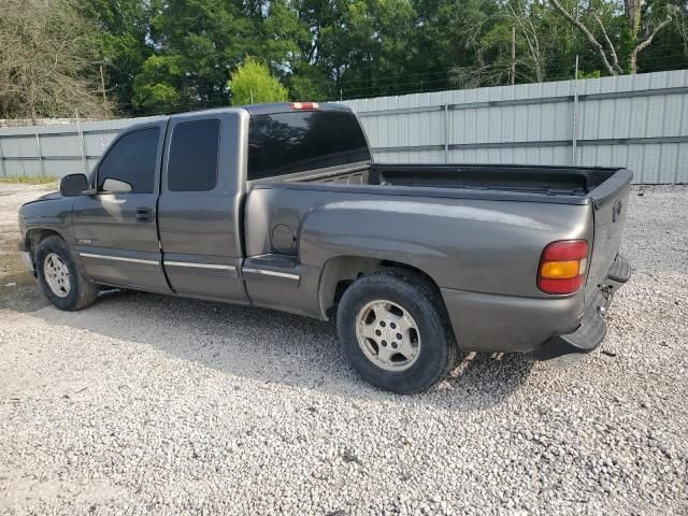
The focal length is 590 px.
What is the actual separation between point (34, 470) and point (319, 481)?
5.07 feet

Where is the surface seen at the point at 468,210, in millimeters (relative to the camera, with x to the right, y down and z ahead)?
(684, -264, 3242)

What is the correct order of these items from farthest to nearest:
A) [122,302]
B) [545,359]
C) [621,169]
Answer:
[122,302] > [621,169] > [545,359]

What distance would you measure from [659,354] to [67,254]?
510cm

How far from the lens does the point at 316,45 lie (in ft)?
151

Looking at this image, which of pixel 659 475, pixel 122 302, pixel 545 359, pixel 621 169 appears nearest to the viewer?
pixel 659 475

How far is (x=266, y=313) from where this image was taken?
5.39 meters

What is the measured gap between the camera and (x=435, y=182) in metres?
5.34

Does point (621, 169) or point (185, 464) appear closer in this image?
point (185, 464)

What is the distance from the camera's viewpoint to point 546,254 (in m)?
3.02

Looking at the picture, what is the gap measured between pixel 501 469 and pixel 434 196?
150 centimetres

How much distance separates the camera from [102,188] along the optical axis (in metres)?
5.16

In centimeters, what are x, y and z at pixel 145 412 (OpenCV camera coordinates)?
(-124, 96, 367)

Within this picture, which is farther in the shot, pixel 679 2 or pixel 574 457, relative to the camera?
pixel 679 2

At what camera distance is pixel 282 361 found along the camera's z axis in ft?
14.2

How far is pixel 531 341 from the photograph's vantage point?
3.21 m

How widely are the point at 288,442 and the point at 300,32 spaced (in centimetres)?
4443

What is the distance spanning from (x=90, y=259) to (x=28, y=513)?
296 cm

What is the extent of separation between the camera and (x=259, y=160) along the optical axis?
432cm

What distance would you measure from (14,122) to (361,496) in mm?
33227

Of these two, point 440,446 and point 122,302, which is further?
point 122,302

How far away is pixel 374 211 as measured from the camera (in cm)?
354

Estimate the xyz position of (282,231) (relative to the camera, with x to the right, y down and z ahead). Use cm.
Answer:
(-43, -18, 407)
